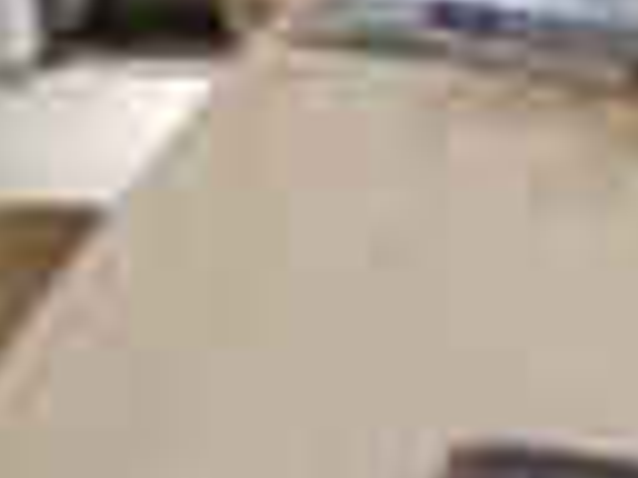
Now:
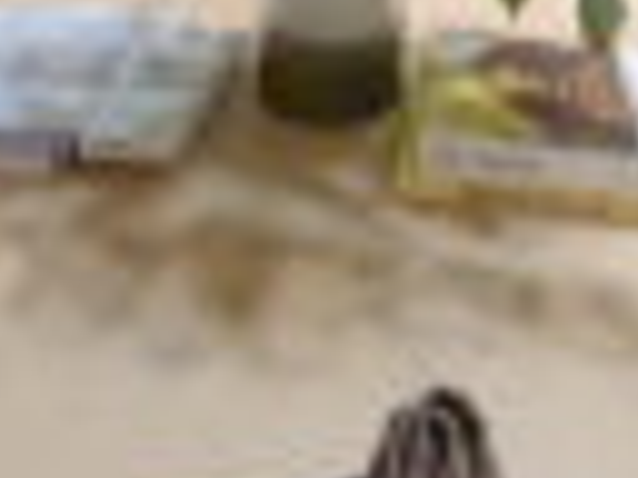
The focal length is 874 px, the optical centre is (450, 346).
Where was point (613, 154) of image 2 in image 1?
out of view
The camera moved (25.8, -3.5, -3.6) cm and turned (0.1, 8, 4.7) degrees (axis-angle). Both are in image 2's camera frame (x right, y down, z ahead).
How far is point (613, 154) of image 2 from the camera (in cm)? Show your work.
Match in image 1: out of view, so can't triangulate
Depth by eye ≈ 46.4 cm
